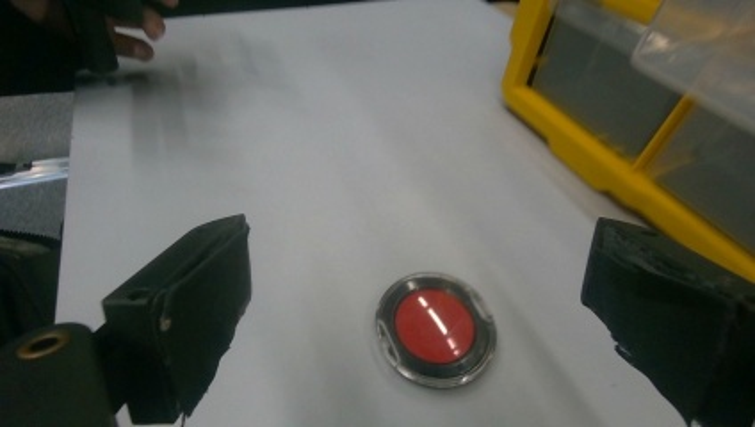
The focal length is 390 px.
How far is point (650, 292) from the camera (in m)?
0.067
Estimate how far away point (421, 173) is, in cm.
28.8
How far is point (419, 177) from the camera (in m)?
0.285
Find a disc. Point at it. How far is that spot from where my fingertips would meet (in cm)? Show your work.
Where the fingertips would meet: at (407, 235), depth ≈ 11.2 cm
Disc: at (435, 328), depth ≈ 19.6 cm
Forward = object depth − fingertip depth = 19.6 − 11.2 = 8.4 cm
Right of the fingertips ≈ 2.1 cm
Down from the fingertips ≈ 5.2 cm
Distance = √(forward² + right² + down²) = √(8.4² + 2.1² + 5.2²) = 10.1 cm
